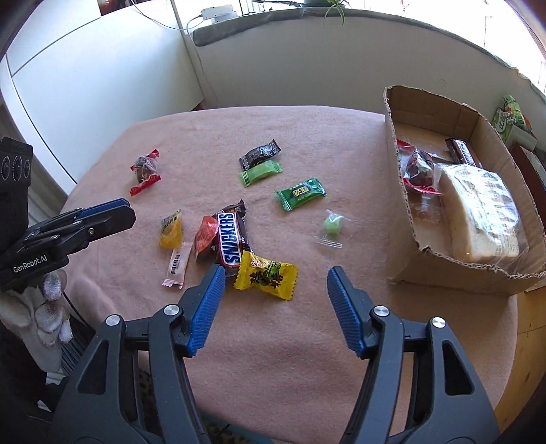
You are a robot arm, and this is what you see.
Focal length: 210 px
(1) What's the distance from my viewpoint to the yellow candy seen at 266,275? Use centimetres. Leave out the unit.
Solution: 14.7
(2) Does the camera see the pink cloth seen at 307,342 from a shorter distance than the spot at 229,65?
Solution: yes
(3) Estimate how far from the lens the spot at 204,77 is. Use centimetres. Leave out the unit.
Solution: 67.6
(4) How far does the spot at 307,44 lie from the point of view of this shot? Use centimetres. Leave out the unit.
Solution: 49.4
